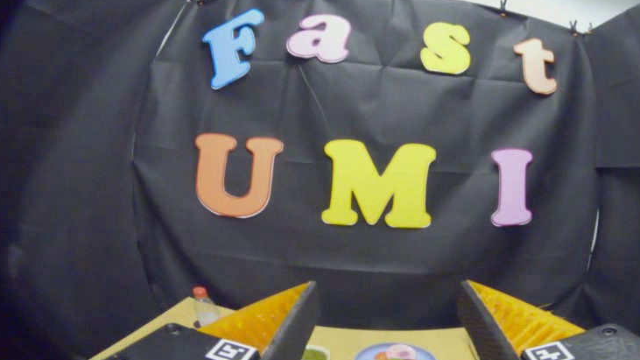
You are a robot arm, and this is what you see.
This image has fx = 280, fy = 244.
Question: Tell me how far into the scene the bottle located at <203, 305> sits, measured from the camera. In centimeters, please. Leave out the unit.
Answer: 54.6

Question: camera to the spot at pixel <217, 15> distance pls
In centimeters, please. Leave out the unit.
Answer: 100.4

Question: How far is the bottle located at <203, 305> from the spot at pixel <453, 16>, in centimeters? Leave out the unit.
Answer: 137.5

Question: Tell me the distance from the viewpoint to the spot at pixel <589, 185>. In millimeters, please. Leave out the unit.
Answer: 681

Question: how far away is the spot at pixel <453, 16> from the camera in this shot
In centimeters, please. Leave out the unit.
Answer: 85.6

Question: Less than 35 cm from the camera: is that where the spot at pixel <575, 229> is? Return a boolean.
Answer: false

